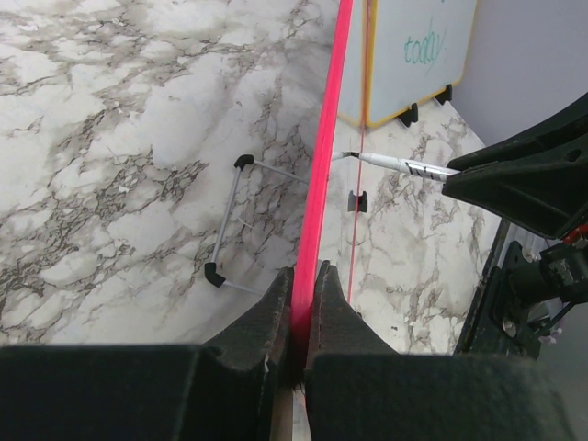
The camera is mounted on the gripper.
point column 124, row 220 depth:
0.357 m.
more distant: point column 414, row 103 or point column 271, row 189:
Point column 414, row 103.
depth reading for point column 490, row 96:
0.776 m.
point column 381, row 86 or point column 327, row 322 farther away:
Point column 381, row 86.
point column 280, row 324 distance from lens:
0.093 m.
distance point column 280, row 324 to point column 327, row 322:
0.011 m.
